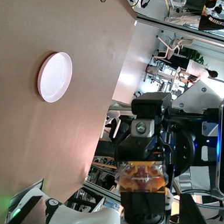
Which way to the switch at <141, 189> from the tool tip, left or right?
right
